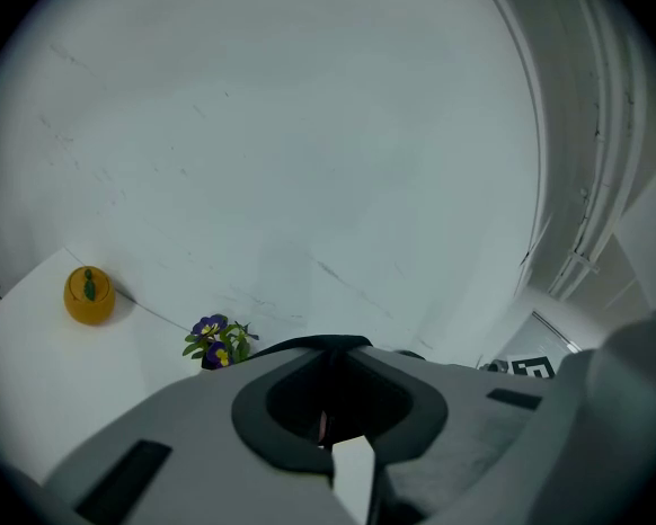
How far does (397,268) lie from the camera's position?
1.335 ft

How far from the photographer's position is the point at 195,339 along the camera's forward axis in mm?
226

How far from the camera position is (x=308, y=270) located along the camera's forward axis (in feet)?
1.08

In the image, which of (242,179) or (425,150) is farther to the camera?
(425,150)

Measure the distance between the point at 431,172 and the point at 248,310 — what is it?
1.590 ft

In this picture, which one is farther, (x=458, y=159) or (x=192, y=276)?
(x=458, y=159)

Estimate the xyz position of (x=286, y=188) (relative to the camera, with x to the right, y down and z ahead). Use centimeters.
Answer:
(-6.4, -11.3, 24.6)

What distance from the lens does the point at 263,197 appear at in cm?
24.1

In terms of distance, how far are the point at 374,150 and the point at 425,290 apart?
1.458 feet

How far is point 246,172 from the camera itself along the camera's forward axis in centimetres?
21.7

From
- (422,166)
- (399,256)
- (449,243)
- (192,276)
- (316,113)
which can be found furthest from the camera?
(449,243)

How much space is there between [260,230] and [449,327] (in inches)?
40.11

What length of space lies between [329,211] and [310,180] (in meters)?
0.06

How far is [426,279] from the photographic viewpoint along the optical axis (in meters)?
0.48

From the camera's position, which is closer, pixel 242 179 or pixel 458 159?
pixel 242 179

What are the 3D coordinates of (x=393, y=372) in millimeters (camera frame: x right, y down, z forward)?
(30, 50, 67)

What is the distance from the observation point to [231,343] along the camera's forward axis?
24.2 centimetres

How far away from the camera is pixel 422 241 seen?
0.39 metres

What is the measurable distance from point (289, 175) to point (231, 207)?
3.94 inches

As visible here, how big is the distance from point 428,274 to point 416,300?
0.327ft

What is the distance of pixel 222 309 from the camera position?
0.31 meters

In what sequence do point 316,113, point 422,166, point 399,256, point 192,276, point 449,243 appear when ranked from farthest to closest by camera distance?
point 449,243, point 399,256, point 422,166, point 192,276, point 316,113

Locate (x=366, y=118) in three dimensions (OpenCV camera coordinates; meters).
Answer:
(0.061, -0.233, 0.222)
